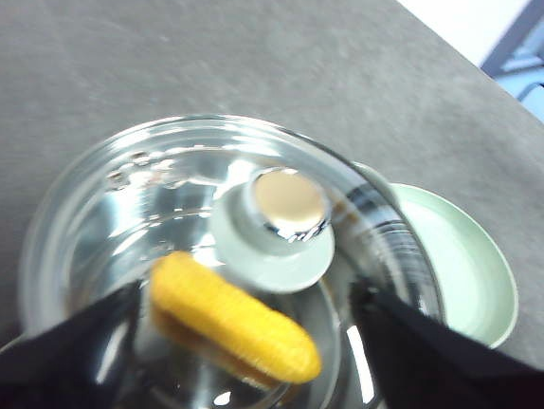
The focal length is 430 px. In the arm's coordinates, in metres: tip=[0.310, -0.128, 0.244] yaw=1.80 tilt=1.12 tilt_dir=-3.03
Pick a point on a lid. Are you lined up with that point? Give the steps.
Lid: at (138, 199)
Going straight down, the gripper lands: below the picture
Offset right in the picture ≈ -0.050 m
Offset up in the picture ≈ 0.137 m
Picture right, in the arm's axes = (cos(yaw), sin(yaw)) = (cos(1.80), sin(1.80)) = (-0.227, 0.974)
Picture up, in the arm's axes = (-sin(yaw), cos(yaw)) = (-0.974, -0.227)
Move = offset right × picture right + offset up × picture up = -0.050 × (-0.227, 0.974) + 0.137 × (-0.974, -0.227) = (-0.122, -0.080) m
Goal = tip + move = (0.310, -0.128) + (-0.122, -0.080) = (0.188, -0.208) m
Length of the move = √((-0.122)² + (-0.080)²) = 0.146 m
Lined up (within 0.02 m)? 0.146 ≥ 0.02, so no
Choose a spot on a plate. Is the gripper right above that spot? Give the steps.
Plate: at (478, 285)
Going straight down, the gripper lands: below the picture
Offset right in the picture ≈ 0.314 m
Offset up in the picture ≈ 0.188 m
Picture right, in the arm's axes = (cos(yaw), sin(yaw)) = (cos(1.80), sin(1.80)) = (-0.227, 0.974)
Picture up, in the arm's axes = (-sin(yaw), cos(yaw)) = (-0.974, -0.227)
Move = offset right × picture right + offset up × picture up = 0.314 × (-0.227, 0.974) + 0.188 × (-0.974, -0.227) = (-0.254, 0.263) m
Goal = tip + move = (0.310, -0.128) + (-0.254, 0.263) = (0.056, 0.135) m
Length of the move = √((-0.254)² + 0.263²) = 0.366 m
Lined up (within 0.02 m)? 0.366 ≥ 0.02, so no
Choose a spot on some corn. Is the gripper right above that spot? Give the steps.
Corn: at (216, 308)
Going straight down, the gripper lands: below the picture
Offset right in the picture ≈ 0.012 m
Offset up in the picture ≈ 0.073 m
Picture right, in the arm's axes = (cos(yaw), sin(yaw)) = (cos(1.80), sin(1.80)) = (-0.227, 0.974)
Picture up, in the arm's axes = (-sin(yaw), cos(yaw)) = (-0.974, -0.227)
Move = offset right × picture right + offset up × picture up = 0.012 × (-0.227, 0.974) + 0.073 × (-0.974, -0.227) = (-0.074, -0.005) m
Goal = tip + move = (0.310, -0.128) + (-0.074, -0.005) = (0.236, -0.133) m
Length of the move = √((-0.074)² + (-0.005)²) = 0.074 m
Lined up (within 0.02 m)? 0.074 ≥ 0.02, so no
